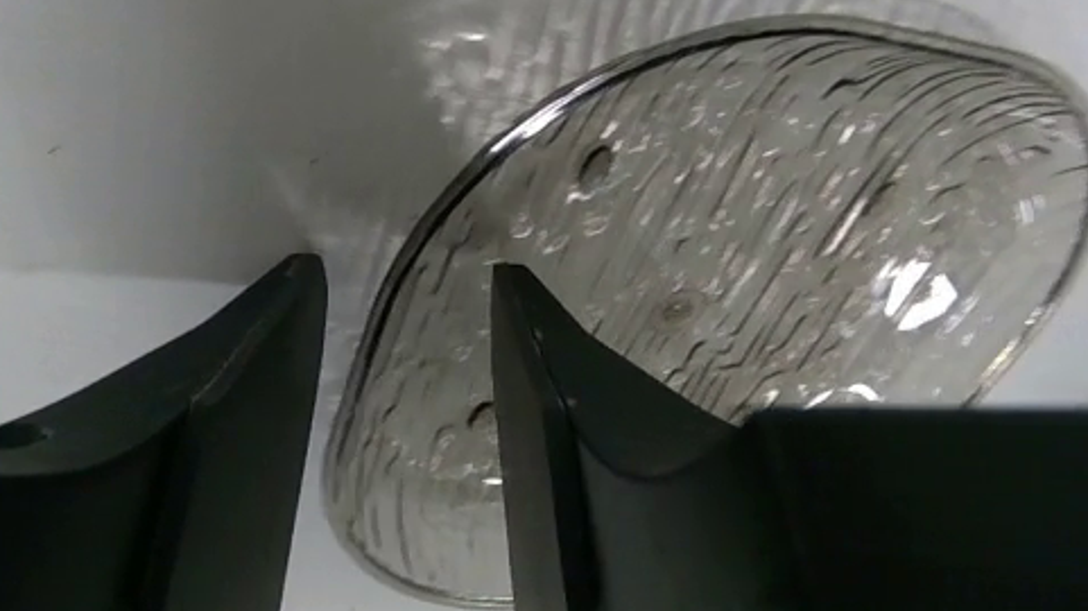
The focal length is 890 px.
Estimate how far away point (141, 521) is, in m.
0.063
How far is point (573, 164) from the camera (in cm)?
14.9
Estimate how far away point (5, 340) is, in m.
0.141
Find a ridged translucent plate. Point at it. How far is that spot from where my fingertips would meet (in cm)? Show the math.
Where the fingertips would meet: at (400, 275), depth: about 14.9 cm
Ridged translucent plate: at (795, 211), depth: about 17.0 cm
Forward = object depth - fingertip depth = 17.0 - 14.9 = 2.1 cm
Right of the fingertips: about 7.5 cm
Down from the fingertips: about -1.0 cm
Total distance = sqrt(forward^2 + right^2 + down^2) = sqrt(2.1^2 + 7.5^2 + (-1.0)^2) = 7.9 cm
